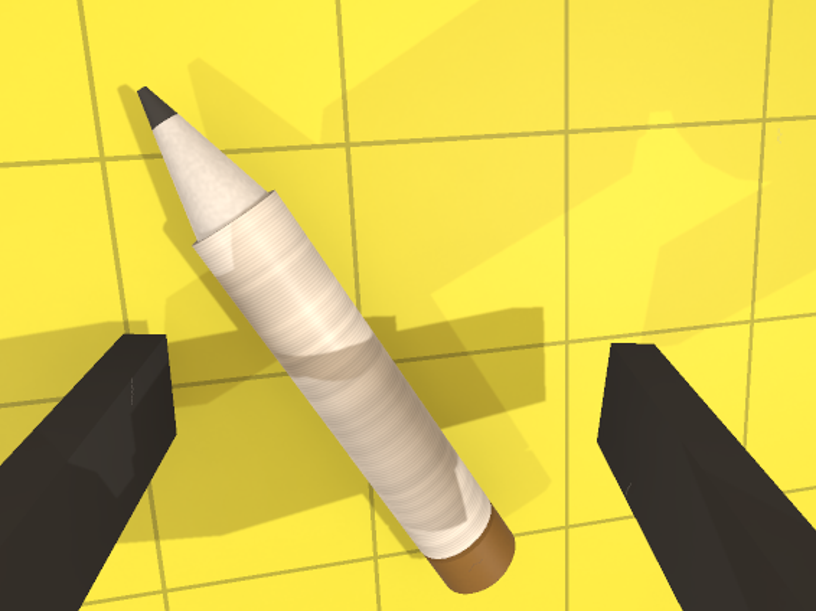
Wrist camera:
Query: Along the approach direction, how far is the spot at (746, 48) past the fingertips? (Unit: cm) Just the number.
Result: 3.0
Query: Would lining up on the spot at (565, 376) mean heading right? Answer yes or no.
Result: yes
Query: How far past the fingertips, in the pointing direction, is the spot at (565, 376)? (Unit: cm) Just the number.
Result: 1.6
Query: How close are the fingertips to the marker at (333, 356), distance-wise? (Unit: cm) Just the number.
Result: 1.2
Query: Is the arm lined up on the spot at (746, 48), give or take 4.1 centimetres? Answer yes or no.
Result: no
